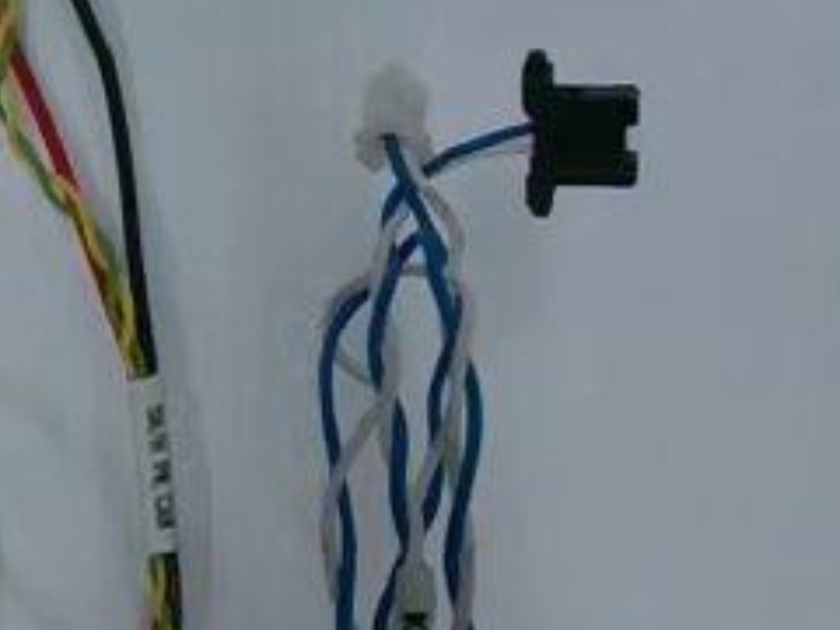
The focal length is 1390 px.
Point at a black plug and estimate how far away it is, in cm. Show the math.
Location: (572, 138)
Endpoints: (537, 134), (628, 134)
Size in pixels = 628 - 537 = 91 px
Actual size ≈ 1.1 cm
Distance from the camera = focal length * actual size / size in pixels = 1390 * 1.1 / 91 = 16.8 cm
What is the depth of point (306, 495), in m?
0.181
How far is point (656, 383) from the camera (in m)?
0.172
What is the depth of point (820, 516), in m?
0.176
